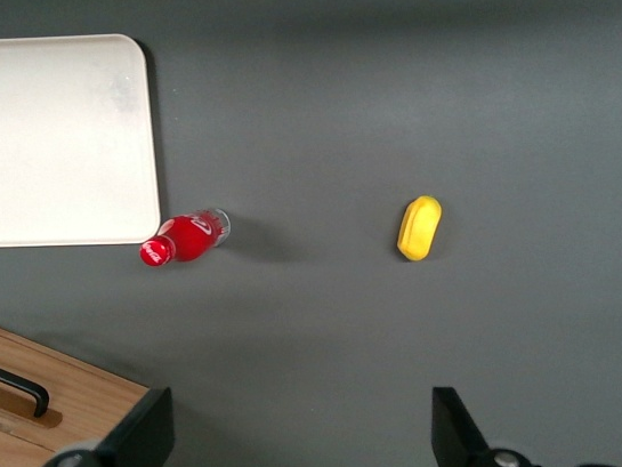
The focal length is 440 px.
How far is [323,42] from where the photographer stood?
0.56 meters

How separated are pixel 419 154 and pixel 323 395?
36.5 centimetres

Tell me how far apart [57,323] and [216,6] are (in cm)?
49.0

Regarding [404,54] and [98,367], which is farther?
[98,367]

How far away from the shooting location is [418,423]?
2.068 ft

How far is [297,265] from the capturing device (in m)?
0.60

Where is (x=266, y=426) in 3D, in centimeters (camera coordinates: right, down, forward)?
(-6.6, 28.6, 64.4)

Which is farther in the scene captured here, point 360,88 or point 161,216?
point 161,216

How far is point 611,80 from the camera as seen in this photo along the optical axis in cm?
54.7

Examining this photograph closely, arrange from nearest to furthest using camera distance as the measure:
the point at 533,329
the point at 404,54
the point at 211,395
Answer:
the point at 404,54
the point at 533,329
the point at 211,395

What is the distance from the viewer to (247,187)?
593 mm

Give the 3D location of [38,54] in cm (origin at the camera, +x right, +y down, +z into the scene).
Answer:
(-35.4, -23.2, 58.3)

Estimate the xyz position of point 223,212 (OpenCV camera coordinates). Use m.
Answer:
(-0.118, -0.027, 0.599)

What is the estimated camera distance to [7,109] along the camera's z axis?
0.60m

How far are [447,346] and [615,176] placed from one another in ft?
1.04

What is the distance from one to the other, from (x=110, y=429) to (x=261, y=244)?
1.013ft

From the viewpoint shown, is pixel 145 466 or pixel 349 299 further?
pixel 349 299

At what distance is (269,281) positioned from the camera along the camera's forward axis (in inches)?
24.02

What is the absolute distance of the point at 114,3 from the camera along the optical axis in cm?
56.8

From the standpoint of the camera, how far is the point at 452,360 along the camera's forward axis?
61.3 cm

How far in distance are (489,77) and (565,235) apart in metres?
0.23

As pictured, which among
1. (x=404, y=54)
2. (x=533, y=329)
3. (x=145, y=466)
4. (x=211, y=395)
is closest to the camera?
(x=145, y=466)

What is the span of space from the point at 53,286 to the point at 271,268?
313 millimetres
